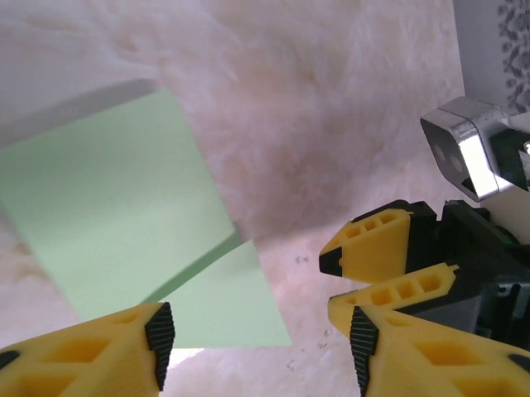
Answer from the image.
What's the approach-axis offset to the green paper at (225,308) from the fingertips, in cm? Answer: 9.0 cm along the approach axis.
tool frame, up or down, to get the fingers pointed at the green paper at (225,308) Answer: The gripper should go down.
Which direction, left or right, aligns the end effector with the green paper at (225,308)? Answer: I'm going with left.
